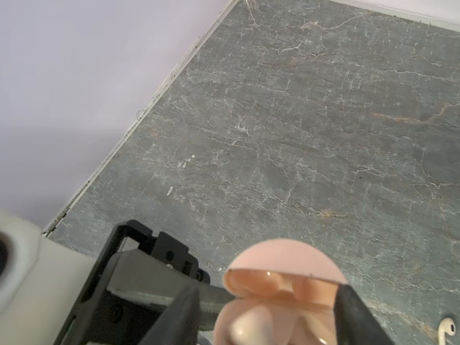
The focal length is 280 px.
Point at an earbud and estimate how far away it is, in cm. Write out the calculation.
Pixel: (252, 334)
Opposite edges: (231, 341), (274, 333)
Size in the image = sqrt((274 - 231)^2 + (341 - 333)^2) = 44 px
Actual size: about 1.5 cm
Distance from the camera = focal length * actual size / size in the image = 280 * 1.5 / 44 = 9.5 cm
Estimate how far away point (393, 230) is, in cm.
36.7
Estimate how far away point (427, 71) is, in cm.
45.0
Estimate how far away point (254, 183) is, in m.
0.45
